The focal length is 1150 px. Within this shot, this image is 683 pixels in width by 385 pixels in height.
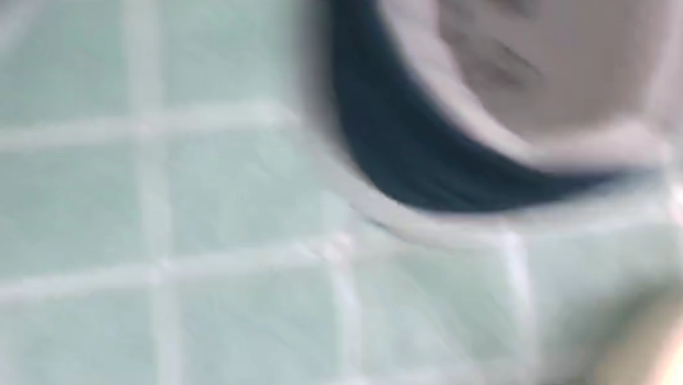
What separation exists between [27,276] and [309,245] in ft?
0.237

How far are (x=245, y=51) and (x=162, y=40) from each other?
0.022m

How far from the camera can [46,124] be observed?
283 millimetres

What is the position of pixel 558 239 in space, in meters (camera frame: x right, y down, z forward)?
(0.057, 0.012, 0.313)

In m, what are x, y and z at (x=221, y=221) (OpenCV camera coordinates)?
(-0.031, 0.007, 0.293)

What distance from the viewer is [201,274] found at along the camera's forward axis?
0.291 metres

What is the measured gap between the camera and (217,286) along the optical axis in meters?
0.292

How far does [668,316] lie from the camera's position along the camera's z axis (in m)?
0.309

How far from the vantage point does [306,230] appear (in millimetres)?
298

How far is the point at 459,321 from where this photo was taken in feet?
1.006

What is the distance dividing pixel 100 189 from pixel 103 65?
1.24 inches

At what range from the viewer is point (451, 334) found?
30.6 cm

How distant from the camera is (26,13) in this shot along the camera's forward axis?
28.3 cm

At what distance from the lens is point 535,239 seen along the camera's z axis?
31.2cm

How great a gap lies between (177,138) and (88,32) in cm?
3.5

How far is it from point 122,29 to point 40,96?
0.089 feet

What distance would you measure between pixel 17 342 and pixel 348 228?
89 millimetres

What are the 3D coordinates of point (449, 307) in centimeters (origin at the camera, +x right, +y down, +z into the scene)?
(2.8, 3.0, 30.6)
